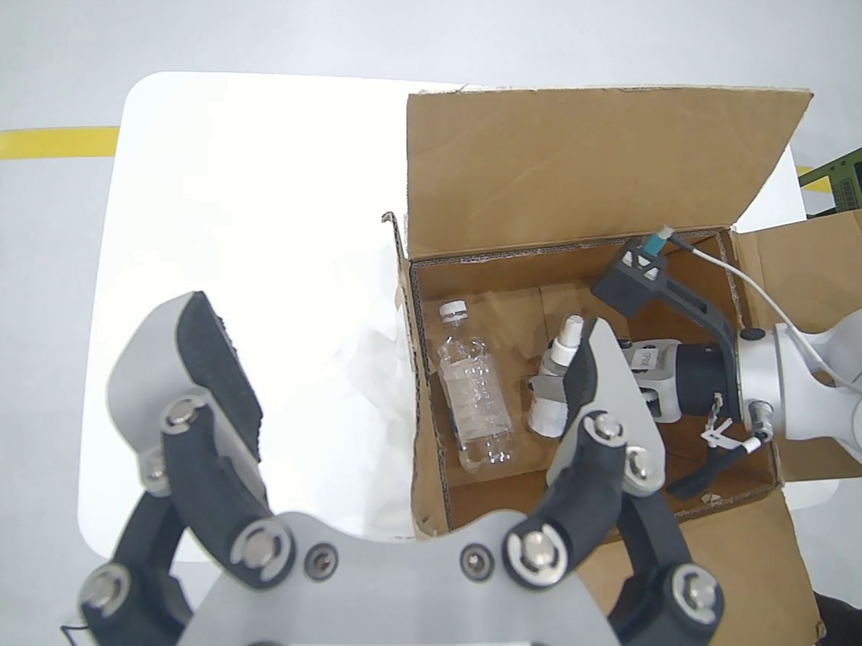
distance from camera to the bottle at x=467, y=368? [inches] Estimated at 15.7 in.
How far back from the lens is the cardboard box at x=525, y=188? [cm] About 26.0 cm from the camera.
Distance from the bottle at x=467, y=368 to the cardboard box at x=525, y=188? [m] Somewhere around 0.207 m.
